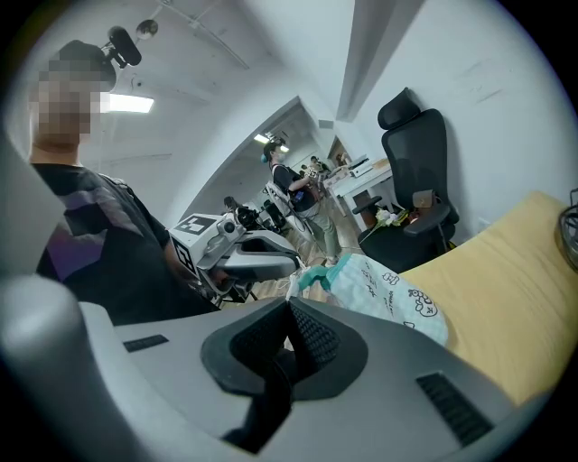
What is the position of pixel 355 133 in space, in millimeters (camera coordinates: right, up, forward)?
(915, 1295, 1492)

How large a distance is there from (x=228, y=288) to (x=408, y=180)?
42.43 inches

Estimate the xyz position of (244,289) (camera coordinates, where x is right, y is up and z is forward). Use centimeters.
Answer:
(-6.8, -9.6, 20.2)

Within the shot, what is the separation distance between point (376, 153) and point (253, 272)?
75.04 inches

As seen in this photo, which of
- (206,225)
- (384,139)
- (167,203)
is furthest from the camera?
(167,203)

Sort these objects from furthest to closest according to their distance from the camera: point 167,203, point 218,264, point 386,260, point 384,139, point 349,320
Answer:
1. point 167,203
2. point 384,139
3. point 386,260
4. point 218,264
5. point 349,320

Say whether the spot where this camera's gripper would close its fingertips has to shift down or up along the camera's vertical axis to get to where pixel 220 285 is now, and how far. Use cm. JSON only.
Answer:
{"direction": "down", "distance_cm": 3.1}

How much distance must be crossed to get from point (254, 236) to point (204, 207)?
3.736 metres

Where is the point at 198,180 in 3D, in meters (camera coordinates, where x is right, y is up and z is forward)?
(-1.840, 1.027, 2.445)

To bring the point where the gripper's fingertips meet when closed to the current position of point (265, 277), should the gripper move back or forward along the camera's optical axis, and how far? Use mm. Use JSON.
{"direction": "forward", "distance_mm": 47}

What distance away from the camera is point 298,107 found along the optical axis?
289.8cm

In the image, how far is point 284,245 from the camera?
0.176m

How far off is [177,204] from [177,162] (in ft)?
3.396

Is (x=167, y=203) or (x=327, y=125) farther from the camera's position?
(x=167, y=203)

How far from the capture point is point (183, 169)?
2359 mm

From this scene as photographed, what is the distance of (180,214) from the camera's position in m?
2.951

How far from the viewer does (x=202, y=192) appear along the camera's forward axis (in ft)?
8.958

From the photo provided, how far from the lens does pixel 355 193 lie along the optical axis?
3.407 ft

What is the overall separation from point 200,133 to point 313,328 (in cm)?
311.9

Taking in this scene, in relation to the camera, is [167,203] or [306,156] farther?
[306,156]

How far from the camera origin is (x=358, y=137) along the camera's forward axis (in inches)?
59.39

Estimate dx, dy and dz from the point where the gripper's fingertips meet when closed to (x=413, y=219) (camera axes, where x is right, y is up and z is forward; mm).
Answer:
(783, 113, 556)

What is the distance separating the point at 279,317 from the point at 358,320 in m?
0.055

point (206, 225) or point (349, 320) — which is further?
point (206, 225)

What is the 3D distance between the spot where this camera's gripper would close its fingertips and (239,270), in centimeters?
7.2

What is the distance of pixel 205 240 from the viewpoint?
177 millimetres

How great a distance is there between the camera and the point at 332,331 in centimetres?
5.9
